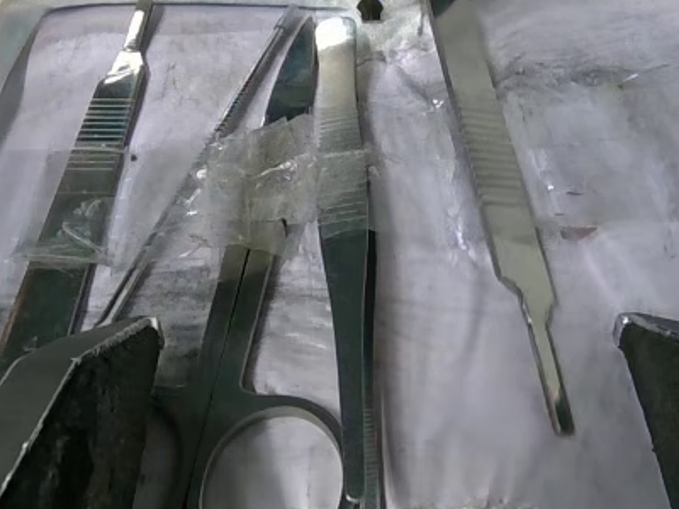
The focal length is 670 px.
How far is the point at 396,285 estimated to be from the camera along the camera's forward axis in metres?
0.10

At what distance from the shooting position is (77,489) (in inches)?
2.72

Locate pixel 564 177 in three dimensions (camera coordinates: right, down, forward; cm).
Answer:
(3.8, -1.3, 11.6)

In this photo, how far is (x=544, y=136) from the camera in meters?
0.12

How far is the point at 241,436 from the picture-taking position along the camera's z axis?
0.09 metres

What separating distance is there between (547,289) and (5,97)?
11.3cm

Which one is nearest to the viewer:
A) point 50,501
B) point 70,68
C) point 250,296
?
point 50,501

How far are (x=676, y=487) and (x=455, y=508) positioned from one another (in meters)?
0.03

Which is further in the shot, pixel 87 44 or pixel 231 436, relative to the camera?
pixel 87 44

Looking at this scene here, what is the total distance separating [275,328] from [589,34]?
91 mm

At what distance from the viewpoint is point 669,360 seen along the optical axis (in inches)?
3.44

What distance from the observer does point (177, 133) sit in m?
0.13

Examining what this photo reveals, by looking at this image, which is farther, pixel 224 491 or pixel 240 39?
pixel 240 39

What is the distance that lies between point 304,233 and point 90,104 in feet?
0.19

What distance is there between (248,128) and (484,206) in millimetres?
47

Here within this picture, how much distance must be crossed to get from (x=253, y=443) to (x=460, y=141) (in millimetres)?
66

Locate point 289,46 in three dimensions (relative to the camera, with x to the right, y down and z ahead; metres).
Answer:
(-0.011, -0.044, 0.146)

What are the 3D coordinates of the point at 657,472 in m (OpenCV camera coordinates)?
(0.041, 0.028, 0.083)

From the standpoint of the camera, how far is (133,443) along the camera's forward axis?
86 millimetres

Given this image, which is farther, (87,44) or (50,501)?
(87,44)

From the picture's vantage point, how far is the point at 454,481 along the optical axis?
0.08 meters

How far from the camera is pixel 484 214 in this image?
0.364 feet

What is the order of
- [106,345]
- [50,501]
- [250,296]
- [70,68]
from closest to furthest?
[50,501]
[106,345]
[250,296]
[70,68]
